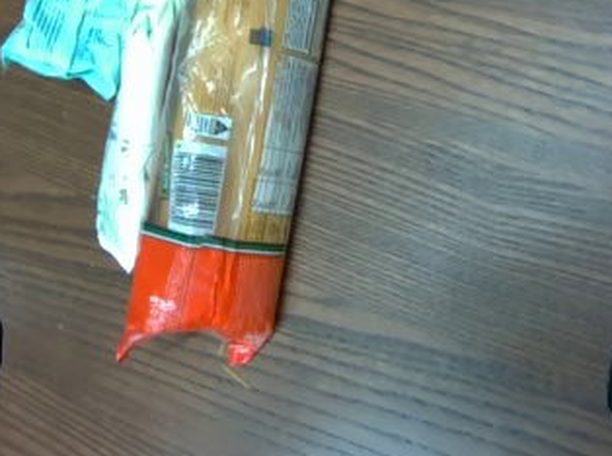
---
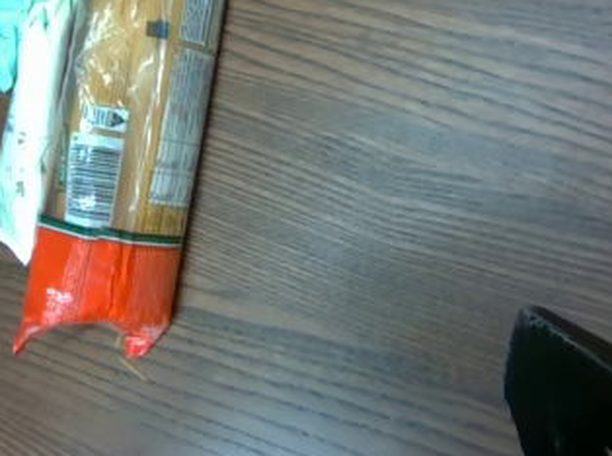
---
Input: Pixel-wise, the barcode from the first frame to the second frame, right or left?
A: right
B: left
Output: B: left
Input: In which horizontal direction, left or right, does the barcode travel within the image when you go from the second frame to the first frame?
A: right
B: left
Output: A: right
